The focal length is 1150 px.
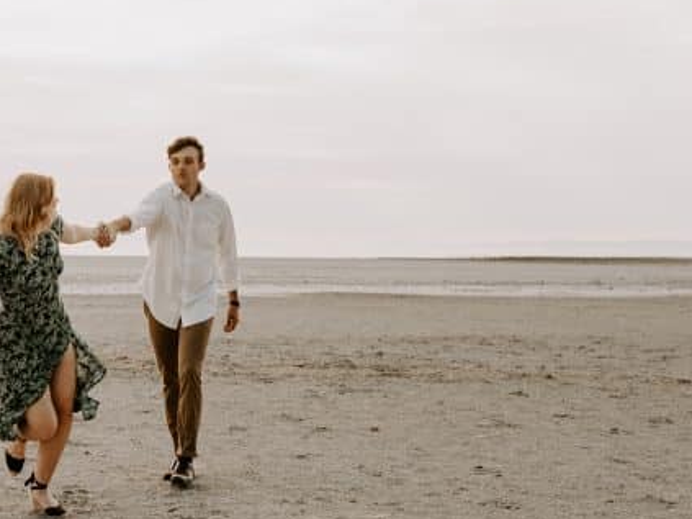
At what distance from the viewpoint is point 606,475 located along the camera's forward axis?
9421 mm

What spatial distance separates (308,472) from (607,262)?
6770 centimetres

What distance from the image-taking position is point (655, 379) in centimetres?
1587

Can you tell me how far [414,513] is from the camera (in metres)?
7.88

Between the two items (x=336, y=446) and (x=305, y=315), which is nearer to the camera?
(x=336, y=446)

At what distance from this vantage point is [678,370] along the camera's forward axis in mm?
16856

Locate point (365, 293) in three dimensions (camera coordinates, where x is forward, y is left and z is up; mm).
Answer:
(34413, -519, -1011)

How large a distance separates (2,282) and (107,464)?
2865mm

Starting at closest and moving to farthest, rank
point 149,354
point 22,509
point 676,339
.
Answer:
point 22,509
point 149,354
point 676,339

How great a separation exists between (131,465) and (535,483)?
3.13 meters

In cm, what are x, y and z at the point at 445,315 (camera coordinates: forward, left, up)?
(2648, -216, -124)

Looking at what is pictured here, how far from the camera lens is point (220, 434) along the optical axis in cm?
1083

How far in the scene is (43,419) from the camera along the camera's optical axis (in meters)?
7.14

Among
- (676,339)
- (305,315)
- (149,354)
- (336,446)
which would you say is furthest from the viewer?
(305,315)

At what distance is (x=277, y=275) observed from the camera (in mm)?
47126

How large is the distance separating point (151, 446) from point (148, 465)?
2.97 feet

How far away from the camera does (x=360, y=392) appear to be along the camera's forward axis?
13861 mm

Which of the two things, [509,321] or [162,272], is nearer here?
[162,272]

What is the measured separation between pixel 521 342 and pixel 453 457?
34.4 feet

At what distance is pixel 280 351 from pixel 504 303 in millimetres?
12643

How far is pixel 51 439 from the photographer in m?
7.28

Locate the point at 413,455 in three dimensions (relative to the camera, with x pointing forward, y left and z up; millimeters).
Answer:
(9959, -538, -1648)

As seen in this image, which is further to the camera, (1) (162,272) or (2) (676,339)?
(2) (676,339)
